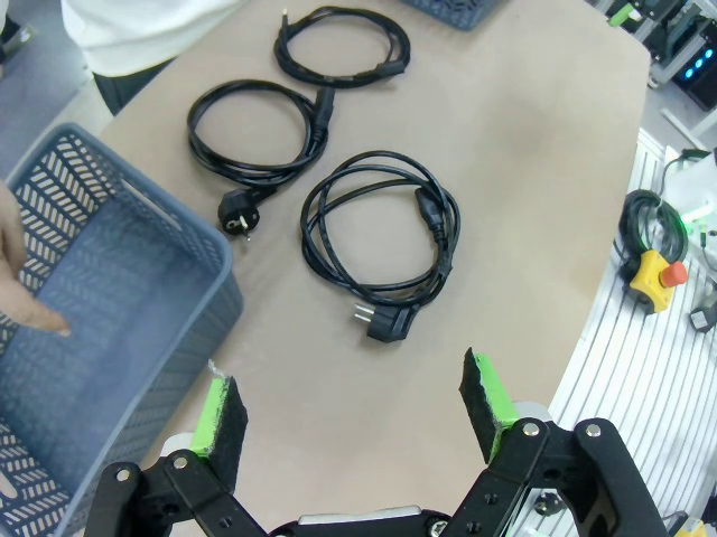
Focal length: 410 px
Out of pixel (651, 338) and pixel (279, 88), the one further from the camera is pixel (651, 338).
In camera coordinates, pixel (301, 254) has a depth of fifteen inches.
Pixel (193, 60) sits seventeen inches from the camera.
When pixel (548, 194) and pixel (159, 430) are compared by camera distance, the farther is pixel (548, 194).
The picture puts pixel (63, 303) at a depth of thirteen inches.
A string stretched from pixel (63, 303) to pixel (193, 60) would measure thirteen inches.
